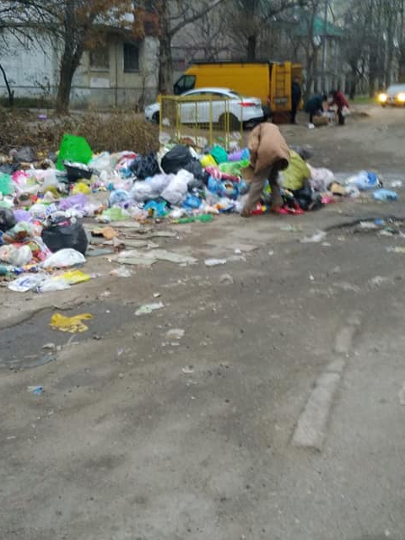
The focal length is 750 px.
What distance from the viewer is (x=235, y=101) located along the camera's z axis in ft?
67.0

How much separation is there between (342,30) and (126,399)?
206 ft

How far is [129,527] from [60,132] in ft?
46.5

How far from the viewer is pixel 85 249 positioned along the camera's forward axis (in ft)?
27.2

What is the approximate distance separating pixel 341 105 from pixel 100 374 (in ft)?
77.6

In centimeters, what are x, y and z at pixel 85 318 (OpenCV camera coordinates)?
(-94, 39, 603)

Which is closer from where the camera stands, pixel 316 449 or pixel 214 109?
pixel 316 449

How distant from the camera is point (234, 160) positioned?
1475 cm

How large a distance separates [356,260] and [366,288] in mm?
1207

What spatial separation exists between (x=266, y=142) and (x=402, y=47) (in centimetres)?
6438

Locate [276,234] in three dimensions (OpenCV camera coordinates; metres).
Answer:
(0.93, -0.45, 9.54)

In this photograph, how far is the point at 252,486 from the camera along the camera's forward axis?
3.44 m

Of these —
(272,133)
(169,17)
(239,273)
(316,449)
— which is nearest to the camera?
(316,449)

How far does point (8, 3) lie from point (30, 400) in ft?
48.9

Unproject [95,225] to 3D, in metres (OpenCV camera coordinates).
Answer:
(-1.44, -0.60, 10.16)

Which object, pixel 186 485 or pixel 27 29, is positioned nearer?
pixel 186 485

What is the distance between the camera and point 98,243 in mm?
8979

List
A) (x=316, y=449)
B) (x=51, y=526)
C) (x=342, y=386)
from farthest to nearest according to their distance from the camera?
(x=342, y=386) → (x=316, y=449) → (x=51, y=526)

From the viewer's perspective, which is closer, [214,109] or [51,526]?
[51,526]

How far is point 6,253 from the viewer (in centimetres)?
775

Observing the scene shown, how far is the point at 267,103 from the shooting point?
84.7ft

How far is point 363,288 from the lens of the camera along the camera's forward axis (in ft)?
22.6

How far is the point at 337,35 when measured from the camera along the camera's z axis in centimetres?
6284
